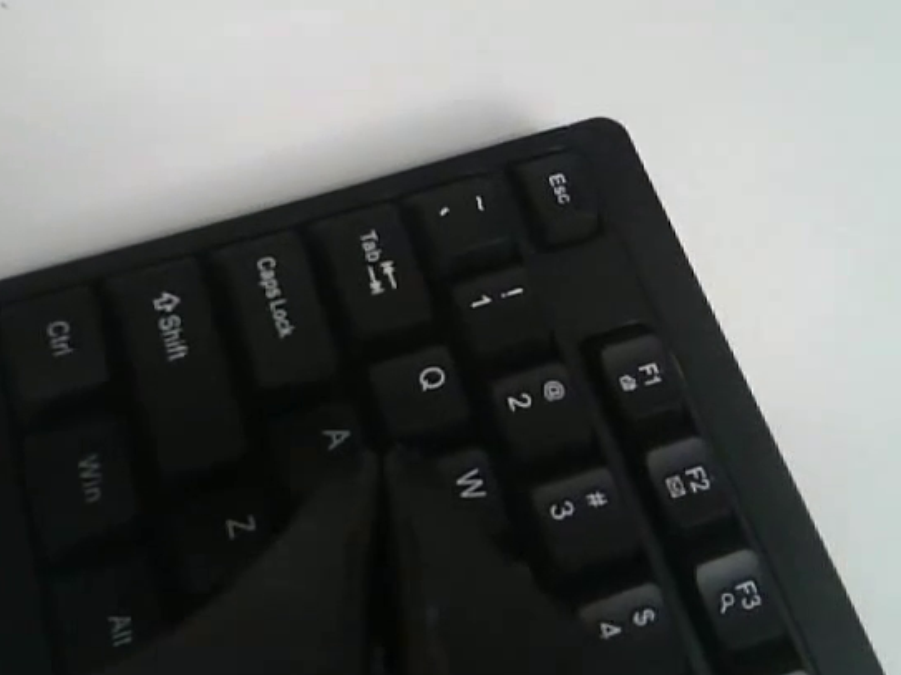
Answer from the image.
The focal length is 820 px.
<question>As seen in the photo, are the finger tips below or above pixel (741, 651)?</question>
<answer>above</answer>
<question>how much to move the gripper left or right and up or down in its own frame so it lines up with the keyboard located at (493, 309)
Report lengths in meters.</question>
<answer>right 0.021, up 0.025</answer>
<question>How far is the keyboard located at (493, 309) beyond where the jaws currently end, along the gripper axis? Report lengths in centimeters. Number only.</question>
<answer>3.7</answer>
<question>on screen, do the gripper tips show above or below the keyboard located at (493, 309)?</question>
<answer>below</answer>
